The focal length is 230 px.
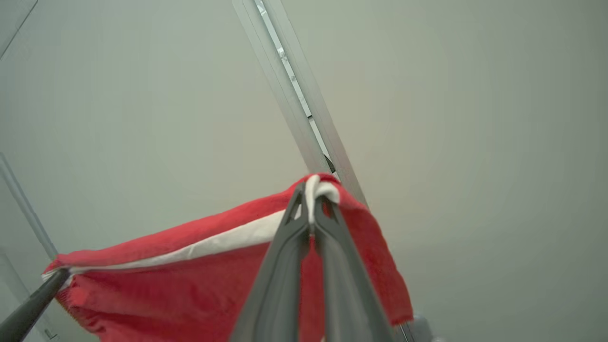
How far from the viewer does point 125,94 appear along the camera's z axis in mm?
435

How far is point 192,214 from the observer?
0.46m

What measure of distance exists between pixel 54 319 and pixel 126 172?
598 millimetres

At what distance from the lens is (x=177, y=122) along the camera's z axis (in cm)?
42.1

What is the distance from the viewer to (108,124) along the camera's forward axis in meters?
0.46

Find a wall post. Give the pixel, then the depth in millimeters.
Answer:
(304, 119), 369 millimeters

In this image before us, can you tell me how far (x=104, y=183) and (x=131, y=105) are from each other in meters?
0.20

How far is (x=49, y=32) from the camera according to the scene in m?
0.45

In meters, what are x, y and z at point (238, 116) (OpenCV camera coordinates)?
(-0.107, -0.089, 0.393)

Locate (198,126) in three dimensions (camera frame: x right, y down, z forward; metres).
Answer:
(-0.185, -0.077, 0.413)

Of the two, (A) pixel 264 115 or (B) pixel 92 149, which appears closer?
(A) pixel 264 115

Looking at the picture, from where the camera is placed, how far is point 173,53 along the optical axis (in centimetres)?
40.9

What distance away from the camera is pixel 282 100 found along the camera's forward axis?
37.4cm

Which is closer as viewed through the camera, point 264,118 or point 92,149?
point 264,118

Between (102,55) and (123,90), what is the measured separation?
0.260 ft

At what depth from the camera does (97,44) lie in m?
0.43

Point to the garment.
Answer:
(190, 285)

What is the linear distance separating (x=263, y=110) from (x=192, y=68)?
15.6cm
